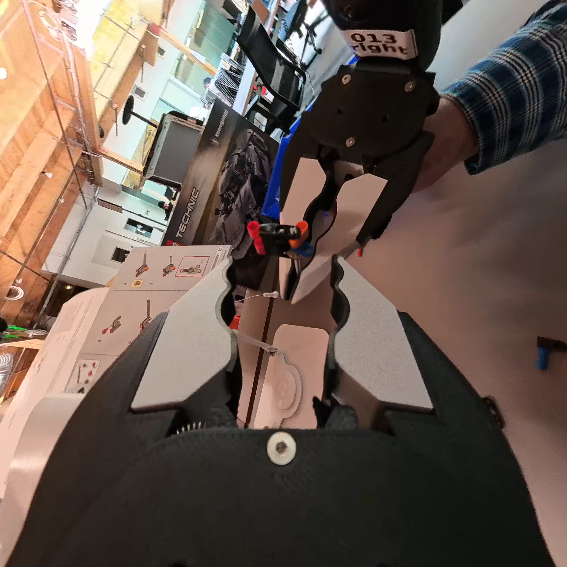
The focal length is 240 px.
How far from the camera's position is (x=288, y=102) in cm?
200.7

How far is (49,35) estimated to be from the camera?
11.883 ft

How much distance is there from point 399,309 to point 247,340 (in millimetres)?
242

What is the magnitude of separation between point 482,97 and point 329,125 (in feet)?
0.381

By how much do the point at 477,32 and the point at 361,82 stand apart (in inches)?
14.06

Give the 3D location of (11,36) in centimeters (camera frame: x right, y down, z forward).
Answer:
(-366.1, -332.7, 320.4)

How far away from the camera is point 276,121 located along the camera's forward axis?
2.186 meters

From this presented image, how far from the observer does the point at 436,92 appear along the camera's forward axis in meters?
0.136

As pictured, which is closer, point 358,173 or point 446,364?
point 446,364

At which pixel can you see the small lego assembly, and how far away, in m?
(277,237), 0.137 m

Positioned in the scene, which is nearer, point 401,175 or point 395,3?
point 395,3

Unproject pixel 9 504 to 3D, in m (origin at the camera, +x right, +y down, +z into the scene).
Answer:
(-0.300, 0.242, 0.260)

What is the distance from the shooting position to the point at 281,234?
13.4 cm

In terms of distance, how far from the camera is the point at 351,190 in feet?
0.506

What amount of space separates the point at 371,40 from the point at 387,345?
0.518 ft

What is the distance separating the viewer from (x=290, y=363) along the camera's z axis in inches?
17.13

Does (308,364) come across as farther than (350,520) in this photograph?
Yes

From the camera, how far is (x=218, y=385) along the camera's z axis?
0.068 m
